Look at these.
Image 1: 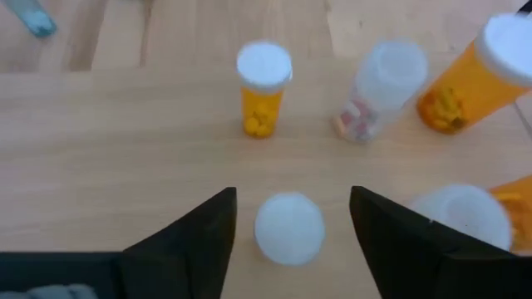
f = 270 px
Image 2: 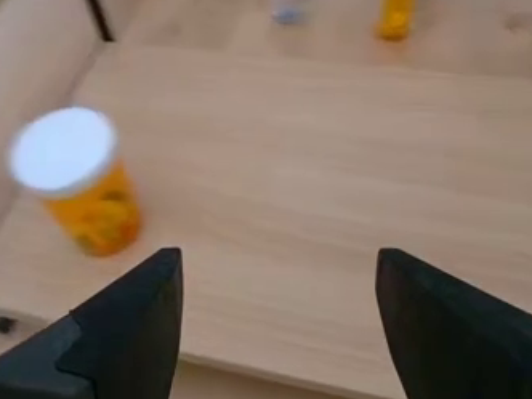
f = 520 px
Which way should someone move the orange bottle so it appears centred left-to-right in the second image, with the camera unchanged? Right
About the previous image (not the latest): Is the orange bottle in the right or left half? Right
